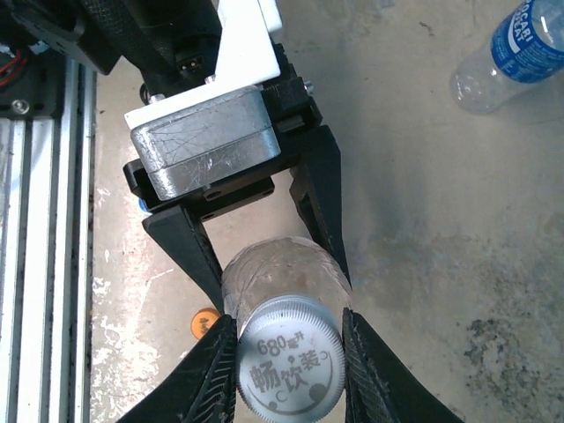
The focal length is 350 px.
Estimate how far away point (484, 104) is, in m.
0.36
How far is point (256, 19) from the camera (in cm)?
10.8
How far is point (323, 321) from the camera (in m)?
0.09
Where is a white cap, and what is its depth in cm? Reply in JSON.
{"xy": [291, 356], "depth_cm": 8.8}
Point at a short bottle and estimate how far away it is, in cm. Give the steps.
Position in the image: (522, 55)
Edge pixels: (493, 33), (537, 82)
Span in the image = √((537 - 493)² + (82 - 33)²) = 66 px
Real span ≈ 5.8 cm
Depth = focal length · real span / span in the image = 350 · 5.8 / 66 = 30.8 cm
